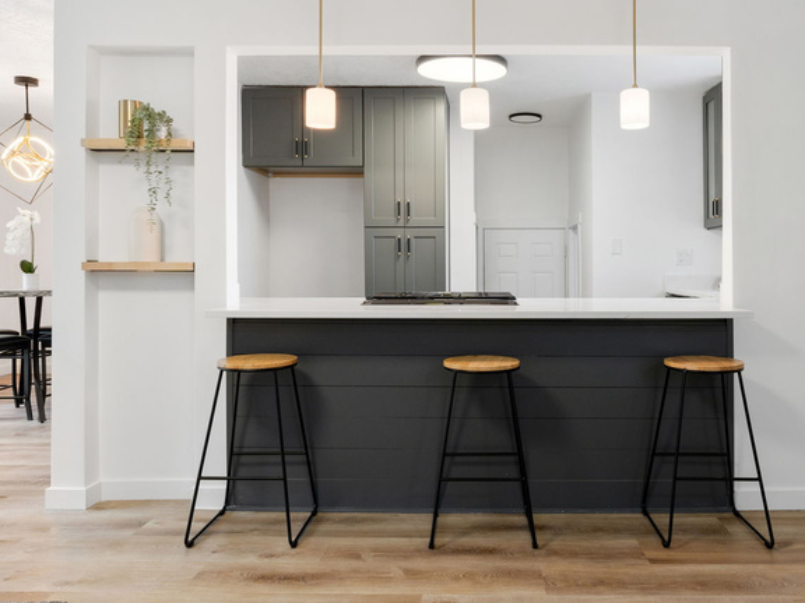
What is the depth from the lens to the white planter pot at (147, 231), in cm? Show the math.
Edges: (147, 206), (147, 262)
True size across the view ≈ 25.6 cm
Size in pixels = 262 − 206 = 56 px
Focal length ≈ 700 px
Depth = focal length × true size / size in pixels = 700 × 25.6 / 56 = 320.0 cm
